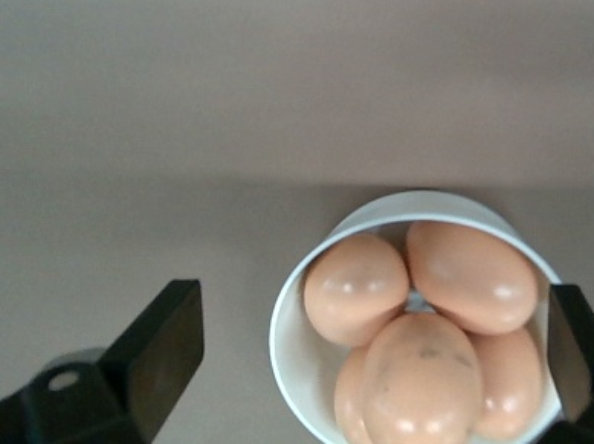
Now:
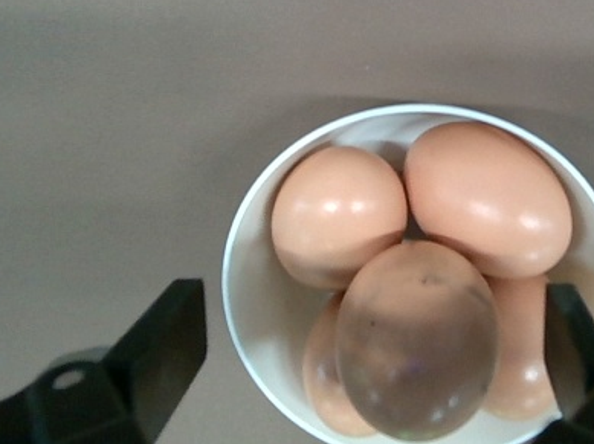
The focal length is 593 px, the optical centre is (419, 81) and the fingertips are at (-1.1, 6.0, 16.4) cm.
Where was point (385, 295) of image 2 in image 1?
[394, 366]
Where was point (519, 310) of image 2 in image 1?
[498, 358]
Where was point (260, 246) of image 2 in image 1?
[297, 314]
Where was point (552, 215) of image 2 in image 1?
[520, 288]
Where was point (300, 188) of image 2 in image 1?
[325, 273]
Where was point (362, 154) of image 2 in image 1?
[372, 244]
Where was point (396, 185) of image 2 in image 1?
[399, 264]
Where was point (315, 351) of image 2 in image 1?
[343, 394]
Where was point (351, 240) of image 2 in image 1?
[368, 312]
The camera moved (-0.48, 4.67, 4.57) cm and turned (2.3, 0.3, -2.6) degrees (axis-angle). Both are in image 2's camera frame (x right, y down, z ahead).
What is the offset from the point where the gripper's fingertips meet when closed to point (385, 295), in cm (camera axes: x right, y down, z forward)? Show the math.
In image 1: (394, 366)
Lens distortion: small
With the camera's turn undone = (394, 366) rotated by (-2.3, -0.3, 2.6) degrees = (377, 394)
Shift in y = 394 − 295 = 99 px
Pixels from centre = 394 − 81 = 313 px
Depth = (focal length × move down − pixels from centre × move ahead) / shift = (593 × 4.67 − 313 × 4.57) / 99 = (2769.31 − 1430.41) / 99 = 1338.9 / 99 = 13.5 cm
Right of the camera = (x − centre x) × depth / focal length = (385 − 419) × 13.5 / 593 = -0.8 cm
Down from the camera = (y − centre y) × depth / focal length = (295 − 81) × 13.5 / 593 = 4.9 cm
Offset = (right, down, depth) − fingertips = (-0.8, 4.9, 13.5) − (-1.1, 6.0, 16.4) = (0.3, -1.1, -2.9) cm
If I closed now, would that point be between the fingertips? maybe
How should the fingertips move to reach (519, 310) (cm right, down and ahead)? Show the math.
In image 1: (498, 358)
Lens distortion: small
With the camera's turn undone = (498, 358) rotated by (-2.3, -0.3, 2.6) degrees = (483, 391)
Shift in y = 391 − 310 = 81 px
Pixels from centre = 391 − 81 = 310 px
Depth = (focal length × move down − pixels from centre × move ahead) / shift = (593 × 4.67 − 310 × 4.57) / 81 = (2769.31 − 1416.7) / 81 = 1352.61 / 81 = 16.7 cm
Right of the camera = (x − centre x) × depth / focal length = (519 − 419) × 16.7 / 593 = 2.8 cm
Down from the camera = (y − centre y) × depth / focal length = (310 − 81) × 16.7 / 593 = 6.4 cm
Offset = (right, down, depth) − fingertips = (2.8, 6.4, 16.7) − (-1.1, 6.0, 16.4) = (3.9, 0.4, 0.3) cm
If I closed now, would that point be between the fingertips? maybe
